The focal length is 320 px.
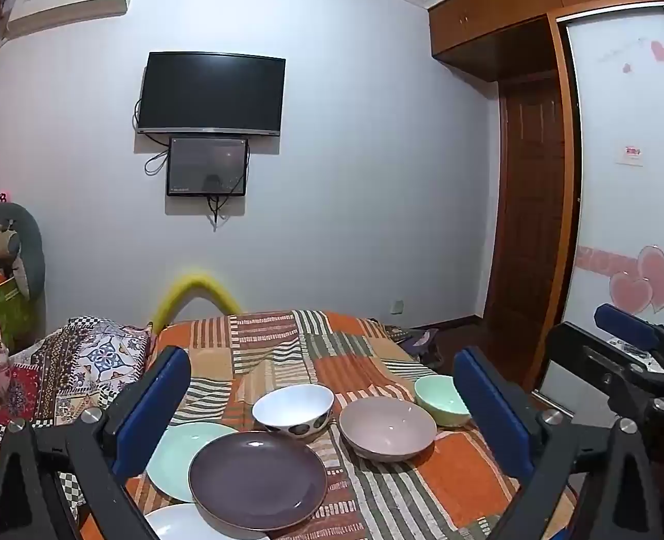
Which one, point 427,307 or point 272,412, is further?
point 427,307

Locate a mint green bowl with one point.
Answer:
(440,399)

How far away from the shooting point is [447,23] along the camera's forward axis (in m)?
1.571

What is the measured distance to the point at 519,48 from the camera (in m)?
1.342

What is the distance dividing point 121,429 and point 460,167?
2.397 meters

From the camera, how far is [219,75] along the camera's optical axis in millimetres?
1278

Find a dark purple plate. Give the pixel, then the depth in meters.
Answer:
(257,478), 0.371 meters

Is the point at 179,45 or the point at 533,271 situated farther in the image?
the point at 533,271

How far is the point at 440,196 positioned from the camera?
2068mm

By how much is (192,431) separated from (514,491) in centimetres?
53.2

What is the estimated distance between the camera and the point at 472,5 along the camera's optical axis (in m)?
1.316

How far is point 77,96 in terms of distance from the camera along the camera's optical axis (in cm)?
104.0

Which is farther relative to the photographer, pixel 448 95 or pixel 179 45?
pixel 448 95

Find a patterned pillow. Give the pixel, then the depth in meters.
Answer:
(79, 363), 0.609 meters

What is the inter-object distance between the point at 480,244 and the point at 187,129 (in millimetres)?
2207

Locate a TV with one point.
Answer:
(211,92)

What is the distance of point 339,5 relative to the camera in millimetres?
1466

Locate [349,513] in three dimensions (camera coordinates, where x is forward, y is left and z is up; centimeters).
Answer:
(32.4, -2.5, -32.0)

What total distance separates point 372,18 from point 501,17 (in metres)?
0.837

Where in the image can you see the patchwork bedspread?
(404, 502)

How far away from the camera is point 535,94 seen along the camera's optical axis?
1691 millimetres

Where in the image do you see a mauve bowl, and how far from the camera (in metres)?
[387,427], 0.502 metres

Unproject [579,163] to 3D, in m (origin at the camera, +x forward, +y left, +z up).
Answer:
(1.052, -1.136, 0.469)
